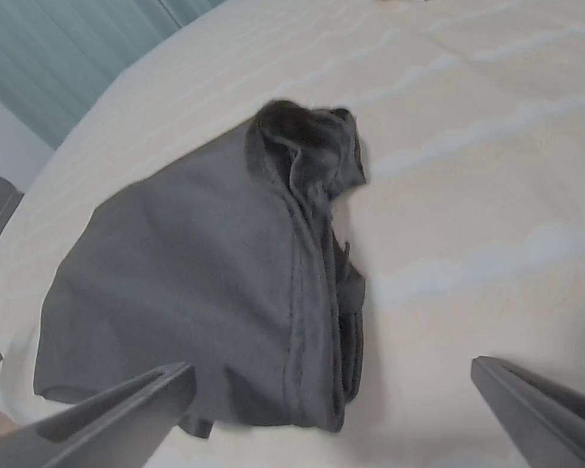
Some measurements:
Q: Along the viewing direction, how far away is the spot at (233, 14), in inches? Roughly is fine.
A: 28in
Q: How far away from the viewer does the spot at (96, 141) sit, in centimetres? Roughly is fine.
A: 65cm
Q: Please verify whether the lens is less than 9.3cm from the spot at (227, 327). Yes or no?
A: no
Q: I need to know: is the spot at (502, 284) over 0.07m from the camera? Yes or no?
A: yes
